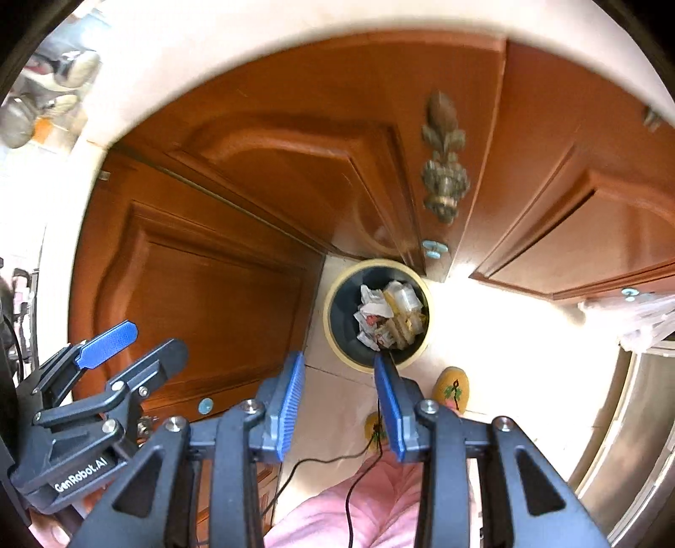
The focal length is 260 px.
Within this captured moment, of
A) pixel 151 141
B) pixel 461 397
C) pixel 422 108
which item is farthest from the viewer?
pixel 461 397

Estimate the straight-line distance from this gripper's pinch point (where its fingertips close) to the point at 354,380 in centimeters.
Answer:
68.6

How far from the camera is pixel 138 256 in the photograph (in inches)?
10.07

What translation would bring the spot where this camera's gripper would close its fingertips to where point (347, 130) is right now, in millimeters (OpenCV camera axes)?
(5, -136, 10)

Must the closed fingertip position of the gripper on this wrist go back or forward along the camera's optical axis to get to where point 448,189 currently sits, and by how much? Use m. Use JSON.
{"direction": "forward", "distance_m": 0.038}

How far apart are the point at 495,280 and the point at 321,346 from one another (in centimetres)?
54.7

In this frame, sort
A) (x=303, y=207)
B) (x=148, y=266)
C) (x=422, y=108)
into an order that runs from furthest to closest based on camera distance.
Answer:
(x=303, y=207) → (x=148, y=266) → (x=422, y=108)

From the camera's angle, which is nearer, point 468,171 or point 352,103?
point 352,103

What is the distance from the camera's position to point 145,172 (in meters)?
0.226

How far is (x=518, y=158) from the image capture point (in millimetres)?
110

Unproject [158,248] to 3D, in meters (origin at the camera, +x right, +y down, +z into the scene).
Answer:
(-0.243, -0.055, 0.284)

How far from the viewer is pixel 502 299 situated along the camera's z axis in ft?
2.076

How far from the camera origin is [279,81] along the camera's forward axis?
0.098m

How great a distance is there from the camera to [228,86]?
0.102m

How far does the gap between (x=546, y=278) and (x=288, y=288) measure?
590 millimetres

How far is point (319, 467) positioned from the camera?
78.1 centimetres

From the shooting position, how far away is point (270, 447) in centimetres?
6.5

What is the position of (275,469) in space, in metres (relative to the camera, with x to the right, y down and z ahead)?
(-0.240, 0.683, 0.786)

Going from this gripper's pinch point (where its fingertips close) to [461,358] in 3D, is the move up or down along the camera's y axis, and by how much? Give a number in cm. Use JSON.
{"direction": "down", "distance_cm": 16.2}

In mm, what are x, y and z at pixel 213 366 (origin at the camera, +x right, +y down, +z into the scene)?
(-238, 146, 438)

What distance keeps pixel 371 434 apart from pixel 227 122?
0.847 m

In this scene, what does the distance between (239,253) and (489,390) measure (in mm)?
746

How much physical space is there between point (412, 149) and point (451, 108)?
5.0cm

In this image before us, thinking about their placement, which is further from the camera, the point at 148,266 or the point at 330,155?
the point at 148,266

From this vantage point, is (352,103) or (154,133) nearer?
(352,103)

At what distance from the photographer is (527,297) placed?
603 mm

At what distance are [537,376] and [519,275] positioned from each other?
40.8 cm
